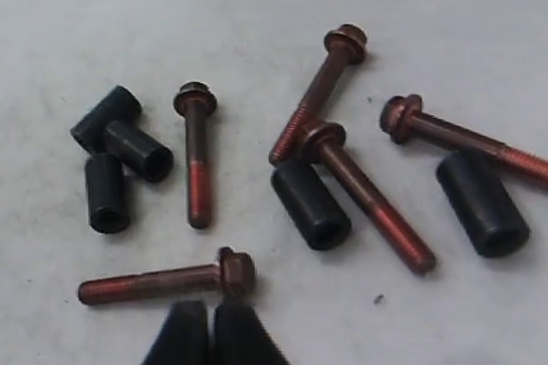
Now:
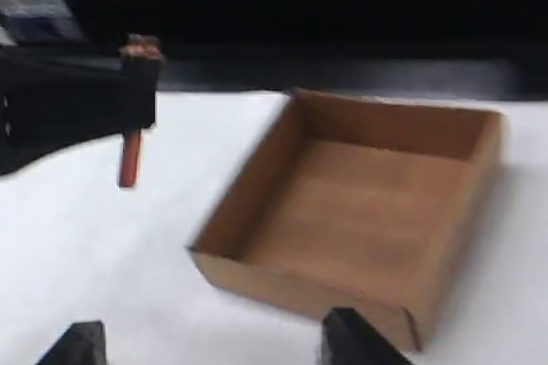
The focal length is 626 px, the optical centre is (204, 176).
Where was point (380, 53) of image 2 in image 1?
out of view
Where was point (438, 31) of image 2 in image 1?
out of view
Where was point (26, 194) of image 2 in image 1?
out of view
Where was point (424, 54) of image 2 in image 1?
out of view
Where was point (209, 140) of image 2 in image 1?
out of view
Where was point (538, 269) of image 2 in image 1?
out of view
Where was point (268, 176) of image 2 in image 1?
out of view
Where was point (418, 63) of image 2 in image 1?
out of view
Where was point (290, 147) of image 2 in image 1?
out of view
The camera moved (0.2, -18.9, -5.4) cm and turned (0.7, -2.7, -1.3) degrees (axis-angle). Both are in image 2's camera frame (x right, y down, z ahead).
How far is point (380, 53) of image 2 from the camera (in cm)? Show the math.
Match in image 1: out of view, so can't triangulate
Depth ≈ 54.8 cm
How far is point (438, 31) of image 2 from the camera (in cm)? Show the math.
Match in image 1: out of view, so can't triangulate
Depth ≈ 53.9 cm
